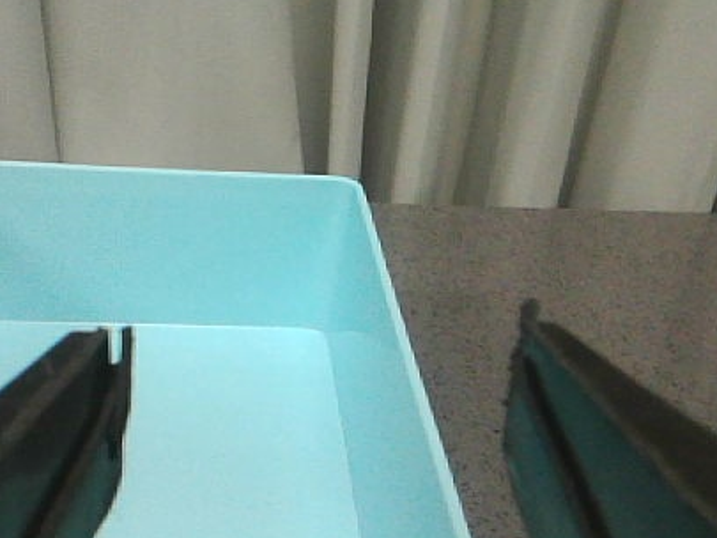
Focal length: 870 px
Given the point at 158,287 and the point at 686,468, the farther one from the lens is the point at 158,287.
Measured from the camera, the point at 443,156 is 72.7 cm away.
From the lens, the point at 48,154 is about 63.1 cm away.
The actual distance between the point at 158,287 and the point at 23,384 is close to 42.3 cm.
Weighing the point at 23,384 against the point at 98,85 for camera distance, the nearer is the point at 23,384.
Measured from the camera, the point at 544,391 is 10.3 cm away.
